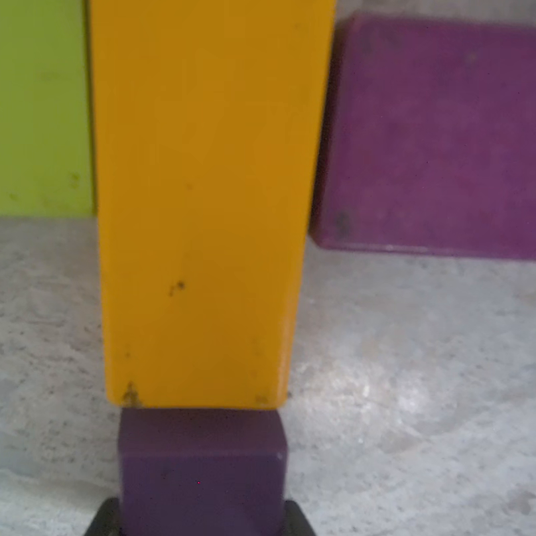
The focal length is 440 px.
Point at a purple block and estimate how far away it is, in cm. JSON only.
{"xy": [204, 462], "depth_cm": 7.3}
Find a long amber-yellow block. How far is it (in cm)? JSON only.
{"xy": [231, 71], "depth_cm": 5.4}
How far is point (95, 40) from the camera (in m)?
0.05
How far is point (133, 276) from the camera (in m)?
0.06
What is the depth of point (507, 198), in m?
0.06
